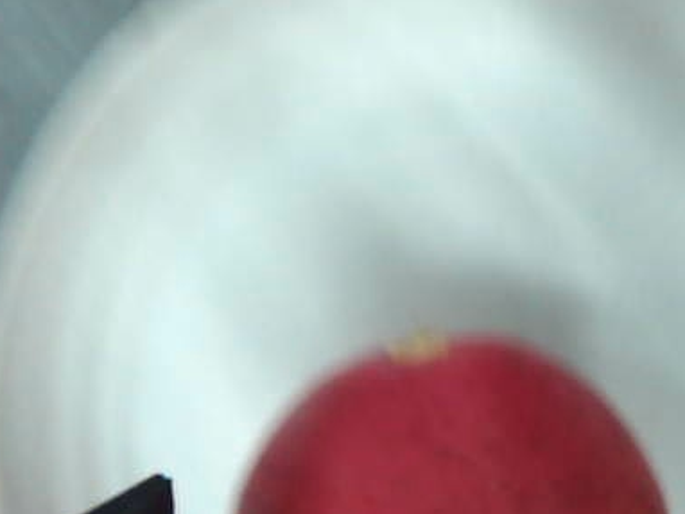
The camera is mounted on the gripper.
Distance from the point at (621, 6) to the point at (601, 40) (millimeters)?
9 millimeters.

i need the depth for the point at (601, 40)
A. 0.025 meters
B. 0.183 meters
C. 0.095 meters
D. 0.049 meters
B

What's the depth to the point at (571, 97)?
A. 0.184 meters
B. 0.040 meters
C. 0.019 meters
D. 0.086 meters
A

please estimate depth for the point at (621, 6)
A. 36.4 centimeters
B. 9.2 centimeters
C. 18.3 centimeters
C

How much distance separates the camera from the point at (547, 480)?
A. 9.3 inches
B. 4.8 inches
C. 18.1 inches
B

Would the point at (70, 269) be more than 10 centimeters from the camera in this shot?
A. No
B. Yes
B

